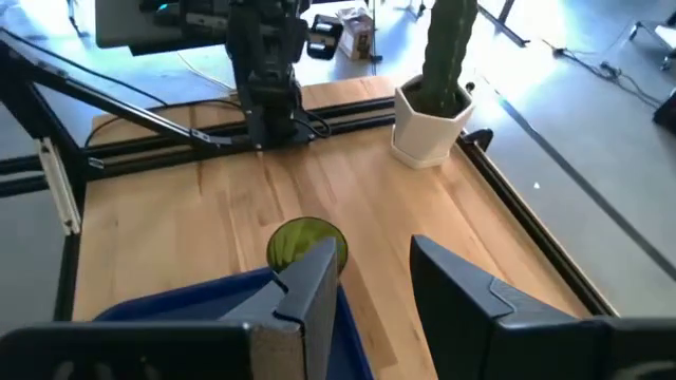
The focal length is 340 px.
the surface at (595,148) camera depth	84.1 inches
which nearer the surface at (493,187) vs the surface at (469,72)	The surface at (493,187)
lens-to-surface at (115,163) distance	24.9 inches
the surface at (538,153) vs the surface at (425,144) depth delta	56.0 inches
straight-line distance the surface at (538,153) to the surface at (586,281)	68.8 inches
the surface at (115,163) / the surface at (469,72) distance	99.2 inches
